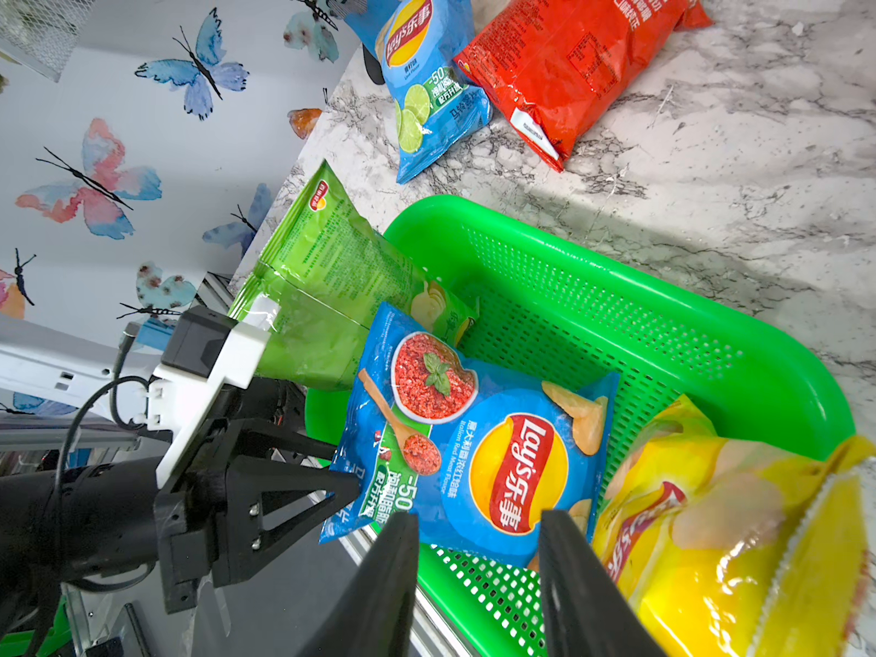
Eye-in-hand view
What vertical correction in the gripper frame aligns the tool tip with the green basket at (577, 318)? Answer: down: 6.4 cm
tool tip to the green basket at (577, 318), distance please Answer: 28.6 cm
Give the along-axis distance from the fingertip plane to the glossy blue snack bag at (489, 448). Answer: 12.3 cm
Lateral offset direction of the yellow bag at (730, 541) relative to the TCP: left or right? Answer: right
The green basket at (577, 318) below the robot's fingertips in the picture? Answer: no
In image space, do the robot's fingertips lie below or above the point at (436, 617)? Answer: above
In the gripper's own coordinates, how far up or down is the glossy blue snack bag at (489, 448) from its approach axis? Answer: down: 8.9 cm
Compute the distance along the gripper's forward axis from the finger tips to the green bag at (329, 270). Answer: 20.2 cm
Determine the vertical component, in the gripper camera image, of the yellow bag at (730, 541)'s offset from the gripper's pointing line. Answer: down: 3.2 cm
